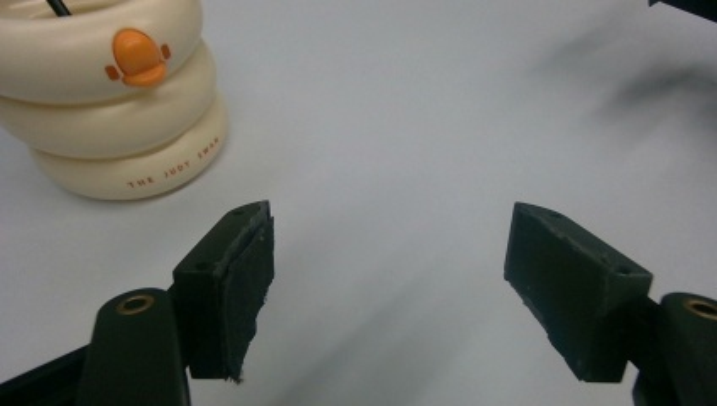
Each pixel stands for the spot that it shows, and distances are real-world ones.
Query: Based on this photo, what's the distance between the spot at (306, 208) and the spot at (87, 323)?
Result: Somewhere around 0.120 m.
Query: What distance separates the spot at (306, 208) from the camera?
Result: Close to 0.218 m.
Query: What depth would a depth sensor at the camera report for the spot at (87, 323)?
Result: Depth: 0.169 m.
